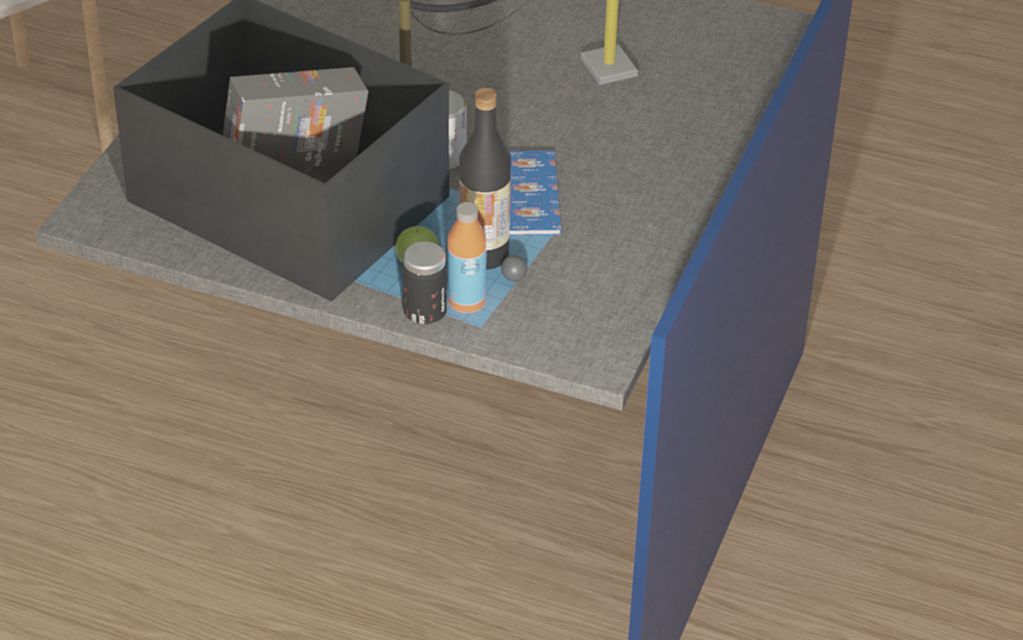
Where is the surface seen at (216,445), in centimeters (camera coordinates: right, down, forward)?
(-55.1, 23.3, 428.6)

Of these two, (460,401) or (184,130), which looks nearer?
(184,130)

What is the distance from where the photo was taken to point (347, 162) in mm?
3508

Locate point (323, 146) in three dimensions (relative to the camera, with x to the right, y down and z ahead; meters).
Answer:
(-0.284, -0.261, 3.469)

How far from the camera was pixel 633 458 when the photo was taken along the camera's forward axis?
14.034 ft

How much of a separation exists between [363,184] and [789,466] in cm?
127.0

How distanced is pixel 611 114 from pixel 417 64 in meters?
0.345

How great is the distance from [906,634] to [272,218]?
138.5 centimetres

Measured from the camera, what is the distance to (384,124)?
3572mm

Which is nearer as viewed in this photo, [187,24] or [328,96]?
[328,96]

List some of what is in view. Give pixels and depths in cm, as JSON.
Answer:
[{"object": "box", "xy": [298, 116], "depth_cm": 341.1}, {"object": "bottle", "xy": [487, 178], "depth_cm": 334.2}]

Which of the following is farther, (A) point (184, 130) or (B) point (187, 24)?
(B) point (187, 24)

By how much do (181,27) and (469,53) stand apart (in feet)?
5.143

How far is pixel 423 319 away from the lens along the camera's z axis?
11.017ft

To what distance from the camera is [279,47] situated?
11.864ft

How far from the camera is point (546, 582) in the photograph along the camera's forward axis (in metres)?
4.051

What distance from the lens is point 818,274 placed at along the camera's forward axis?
4.669 m

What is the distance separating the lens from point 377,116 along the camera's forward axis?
357.2 centimetres
